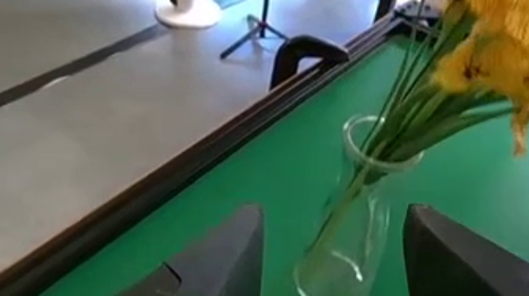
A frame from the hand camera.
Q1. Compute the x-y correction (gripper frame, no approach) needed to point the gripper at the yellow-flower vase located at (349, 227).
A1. right by 0.029 m; down by 0.113 m

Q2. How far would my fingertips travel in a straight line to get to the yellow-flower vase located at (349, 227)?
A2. 0.228 m

